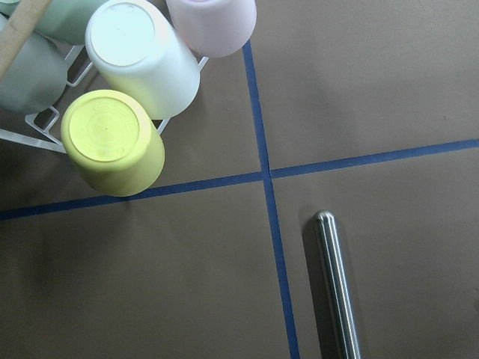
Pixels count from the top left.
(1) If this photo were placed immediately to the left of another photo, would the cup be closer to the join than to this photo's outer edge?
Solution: No
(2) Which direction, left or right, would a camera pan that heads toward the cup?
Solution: Left
